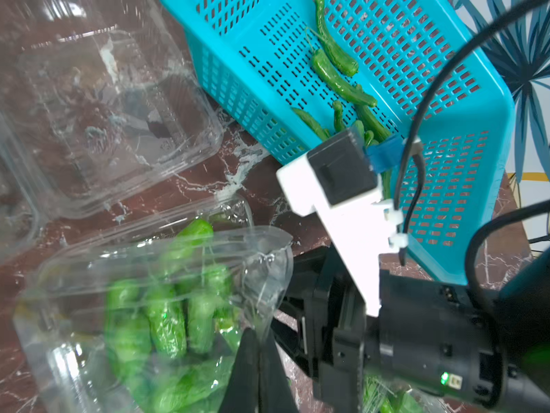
range to the spot at pixel (397, 364) (meters) = 0.129
the spot at pixel (418, 255) camera range (meters) = 0.209
the spot at pixel (276, 328) depth (meters) = 0.174
the spot at pixel (523, 21) to the spot at pixel (418, 255) dist (meters) = 0.575
